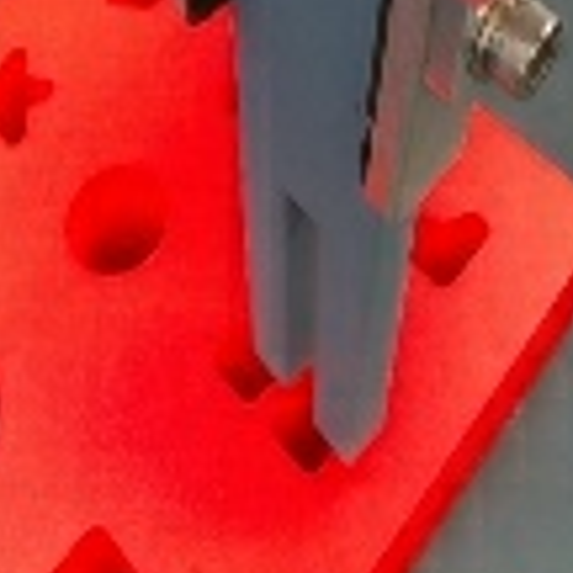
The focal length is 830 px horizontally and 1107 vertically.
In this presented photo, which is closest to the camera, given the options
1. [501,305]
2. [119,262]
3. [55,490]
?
[55,490]

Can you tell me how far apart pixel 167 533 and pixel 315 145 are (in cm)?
10.8

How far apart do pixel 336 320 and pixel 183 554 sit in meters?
0.077

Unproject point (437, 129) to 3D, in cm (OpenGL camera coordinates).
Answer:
(2.4, 1.9, -13.2)

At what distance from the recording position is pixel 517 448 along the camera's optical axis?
0.298 metres

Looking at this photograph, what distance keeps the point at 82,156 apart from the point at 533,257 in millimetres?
157

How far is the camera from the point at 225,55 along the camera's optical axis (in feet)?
1.027

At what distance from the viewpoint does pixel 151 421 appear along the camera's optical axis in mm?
250

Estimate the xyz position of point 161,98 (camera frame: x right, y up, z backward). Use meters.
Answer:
(-0.046, 0.052, -0.304)

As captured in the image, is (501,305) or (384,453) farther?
(501,305)

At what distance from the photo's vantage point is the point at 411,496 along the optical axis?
0.239 m

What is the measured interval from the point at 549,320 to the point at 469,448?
0.042m

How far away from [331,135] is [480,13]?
0.055 metres

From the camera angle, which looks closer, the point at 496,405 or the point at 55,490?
the point at 55,490

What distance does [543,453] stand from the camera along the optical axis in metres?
0.297

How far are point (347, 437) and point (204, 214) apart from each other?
0.092 m

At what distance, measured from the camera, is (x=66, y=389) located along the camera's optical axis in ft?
0.838

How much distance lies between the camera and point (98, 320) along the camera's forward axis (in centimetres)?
26.5

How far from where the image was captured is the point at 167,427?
0.249 metres

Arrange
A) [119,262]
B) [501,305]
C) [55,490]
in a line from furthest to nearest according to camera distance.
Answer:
[119,262] > [501,305] > [55,490]

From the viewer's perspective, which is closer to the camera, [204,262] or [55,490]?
[55,490]

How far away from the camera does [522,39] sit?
11.0 cm

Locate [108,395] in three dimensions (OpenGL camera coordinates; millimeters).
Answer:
(-55, -25, -254)
